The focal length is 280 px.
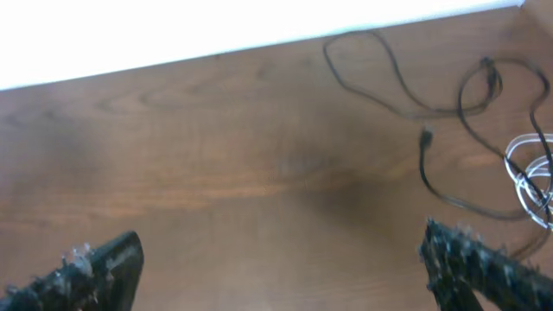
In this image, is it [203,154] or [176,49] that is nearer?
[203,154]

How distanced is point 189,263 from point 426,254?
1.173 ft

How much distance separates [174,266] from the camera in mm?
381

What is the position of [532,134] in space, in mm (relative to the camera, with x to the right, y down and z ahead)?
(394, -30, 423)

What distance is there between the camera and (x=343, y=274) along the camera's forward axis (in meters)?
0.353

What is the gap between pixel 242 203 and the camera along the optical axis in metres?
0.419

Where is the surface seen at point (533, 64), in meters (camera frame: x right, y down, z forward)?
(0.460, -0.159, 0.492)

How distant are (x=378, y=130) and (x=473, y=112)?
15.7 cm

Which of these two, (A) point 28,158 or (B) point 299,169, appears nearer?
(B) point 299,169

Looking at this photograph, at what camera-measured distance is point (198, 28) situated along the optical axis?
22.08 inches

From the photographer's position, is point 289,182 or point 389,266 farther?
point 289,182

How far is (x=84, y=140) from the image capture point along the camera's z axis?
517 mm

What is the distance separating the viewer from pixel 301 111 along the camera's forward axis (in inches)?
19.51

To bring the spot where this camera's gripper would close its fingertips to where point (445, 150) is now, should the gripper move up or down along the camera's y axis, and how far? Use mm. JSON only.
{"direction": "up", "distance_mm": 40}

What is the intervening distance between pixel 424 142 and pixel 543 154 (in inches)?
6.33

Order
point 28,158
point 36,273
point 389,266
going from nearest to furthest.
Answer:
point 389,266, point 36,273, point 28,158

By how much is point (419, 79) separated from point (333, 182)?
26.2 centimetres

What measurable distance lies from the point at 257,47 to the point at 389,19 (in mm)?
283

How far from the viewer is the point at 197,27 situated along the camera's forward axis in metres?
0.557

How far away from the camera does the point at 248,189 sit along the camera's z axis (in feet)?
1.406

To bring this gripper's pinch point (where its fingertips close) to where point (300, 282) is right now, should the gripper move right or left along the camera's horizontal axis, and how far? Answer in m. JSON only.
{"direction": "right", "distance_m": 0.033}

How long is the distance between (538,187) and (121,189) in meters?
0.616

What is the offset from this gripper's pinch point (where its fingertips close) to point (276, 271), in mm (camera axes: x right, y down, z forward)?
(3, 118, 269)

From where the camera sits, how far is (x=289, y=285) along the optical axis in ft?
1.159

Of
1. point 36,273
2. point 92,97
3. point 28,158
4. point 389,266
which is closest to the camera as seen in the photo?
point 389,266

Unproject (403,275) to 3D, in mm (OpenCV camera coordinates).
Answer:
(160, 150, 345)

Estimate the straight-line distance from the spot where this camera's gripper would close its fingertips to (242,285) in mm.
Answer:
299
